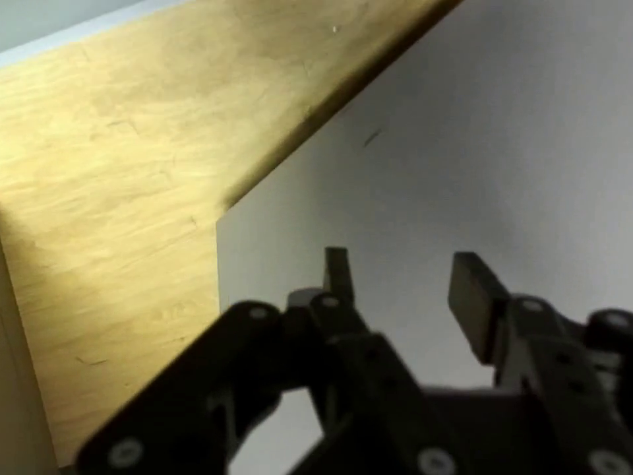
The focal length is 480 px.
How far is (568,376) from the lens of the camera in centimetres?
9.1

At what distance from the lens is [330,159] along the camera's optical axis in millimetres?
383

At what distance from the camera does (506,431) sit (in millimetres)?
88

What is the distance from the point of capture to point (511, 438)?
87 millimetres

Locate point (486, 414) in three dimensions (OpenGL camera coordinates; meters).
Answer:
(0.032, -0.033, -0.092)

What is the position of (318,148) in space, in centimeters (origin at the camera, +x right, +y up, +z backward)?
(0.2, 7.4, -40.2)

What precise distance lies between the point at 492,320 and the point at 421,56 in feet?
0.876

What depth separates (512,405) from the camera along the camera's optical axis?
9.4 cm

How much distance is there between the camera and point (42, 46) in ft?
1.203

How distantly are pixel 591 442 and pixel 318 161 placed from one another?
0.335m

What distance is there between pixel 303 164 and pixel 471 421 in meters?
0.336

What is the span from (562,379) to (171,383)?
74mm

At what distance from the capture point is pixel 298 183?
404 millimetres

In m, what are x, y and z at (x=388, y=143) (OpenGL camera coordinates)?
(0.050, 0.065, -0.338)

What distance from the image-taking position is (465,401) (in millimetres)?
95

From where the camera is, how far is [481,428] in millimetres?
89
